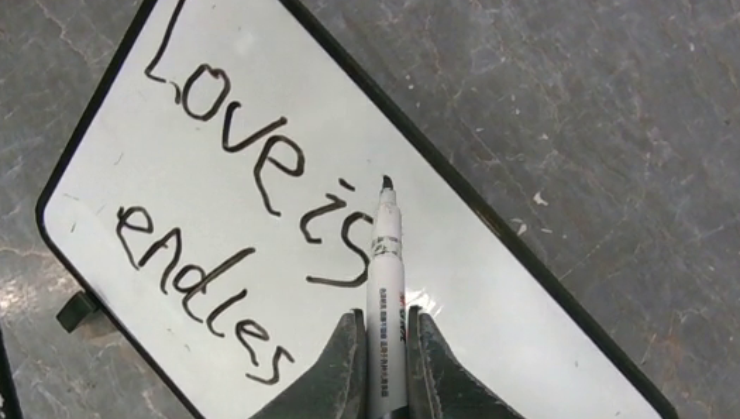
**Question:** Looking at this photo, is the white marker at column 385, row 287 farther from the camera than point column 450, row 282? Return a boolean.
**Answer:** false

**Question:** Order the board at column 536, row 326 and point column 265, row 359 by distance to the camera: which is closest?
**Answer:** the board at column 536, row 326

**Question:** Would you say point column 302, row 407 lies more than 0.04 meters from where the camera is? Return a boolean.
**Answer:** true

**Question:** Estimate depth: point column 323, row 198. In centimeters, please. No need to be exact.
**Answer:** 27 centimeters

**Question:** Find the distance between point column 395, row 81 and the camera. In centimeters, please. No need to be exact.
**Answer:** 43 centimeters

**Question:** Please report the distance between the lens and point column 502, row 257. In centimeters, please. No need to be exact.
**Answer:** 24 centimeters

